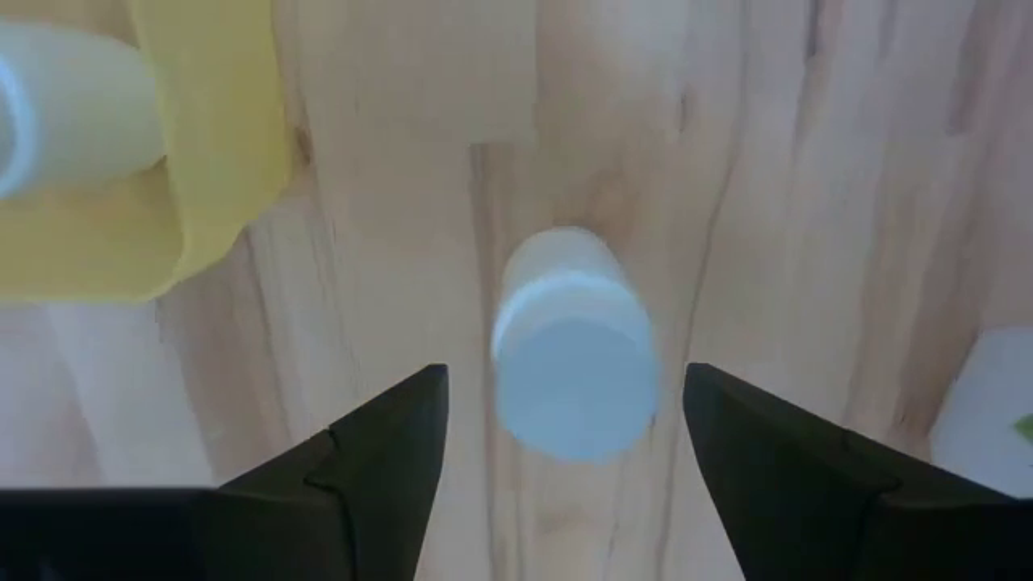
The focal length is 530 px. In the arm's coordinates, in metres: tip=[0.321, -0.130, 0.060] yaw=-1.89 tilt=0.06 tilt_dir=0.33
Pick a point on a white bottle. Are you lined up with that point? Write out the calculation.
White bottle: pixel (81, 123)
Where the gripper would land: (570, 381)
Error right in the image ≈ -0.118 m
Error up in the image ≈ 0.052 m
Image right, in the arm's axes = (cos(yaw), sin(yaw)) = (cos(-1.89), sin(-1.89)) = (-0.314, -0.949)
Image up, in the arm's axes = (-sin(yaw), cos(yaw)) = (0.949, -0.314)
Move = error right × image right + error up × image up = -0.118 × (-0.314, -0.949) + 0.052 × (0.949, -0.314) = (0.086, 0.096) m
Goal = tip + move = (0.321, -0.130) + (0.086, 0.096) = (0.407, -0.034) m
Length of the move = √(0.086² + 0.096²) = 0.129 m
Lined up (within 0.02 m)? 0.129 ≥ 0.02, so no
